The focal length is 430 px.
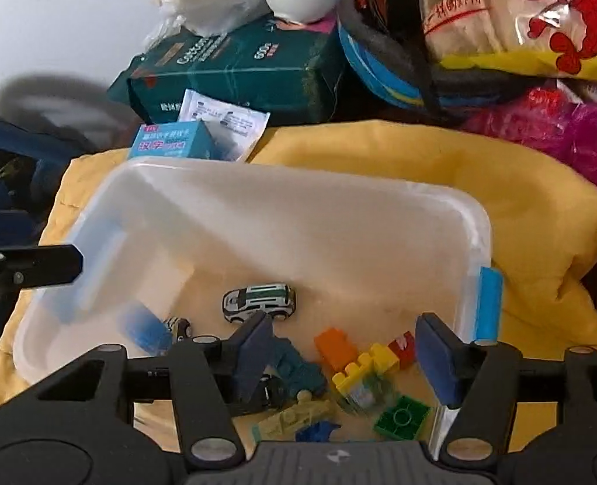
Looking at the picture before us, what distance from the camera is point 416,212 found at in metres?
0.25

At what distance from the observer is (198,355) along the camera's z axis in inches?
3.49

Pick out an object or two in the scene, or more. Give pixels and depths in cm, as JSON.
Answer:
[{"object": "yellow brick", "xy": [364, 366], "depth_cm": 30.4}, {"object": "orange brick", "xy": [335, 345], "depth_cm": 32.8}, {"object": "green brick", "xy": [401, 421], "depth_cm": 28.1}]

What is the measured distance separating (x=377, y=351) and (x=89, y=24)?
779mm

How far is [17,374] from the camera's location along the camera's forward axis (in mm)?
373

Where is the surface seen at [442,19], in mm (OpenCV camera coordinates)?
(138, -220, 372)

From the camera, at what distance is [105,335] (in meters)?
0.31

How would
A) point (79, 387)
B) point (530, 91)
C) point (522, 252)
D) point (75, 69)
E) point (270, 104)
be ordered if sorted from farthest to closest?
point (75, 69)
point (270, 104)
point (530, 91)
point (522, 252)
point (79, 387)

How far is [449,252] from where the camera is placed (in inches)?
10.15

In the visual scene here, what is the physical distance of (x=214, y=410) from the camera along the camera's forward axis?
0.07 metres

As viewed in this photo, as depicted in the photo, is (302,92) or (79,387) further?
(302,92)

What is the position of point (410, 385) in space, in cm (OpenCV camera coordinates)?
(8.0, 10.6, 30.2)

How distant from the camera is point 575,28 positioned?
10.70 inches

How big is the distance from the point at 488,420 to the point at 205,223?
1.000 ft

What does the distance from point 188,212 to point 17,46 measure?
0.83 metres

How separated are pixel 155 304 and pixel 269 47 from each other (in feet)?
0.99

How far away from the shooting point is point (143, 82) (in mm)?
505

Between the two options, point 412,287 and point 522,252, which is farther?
point 412,287
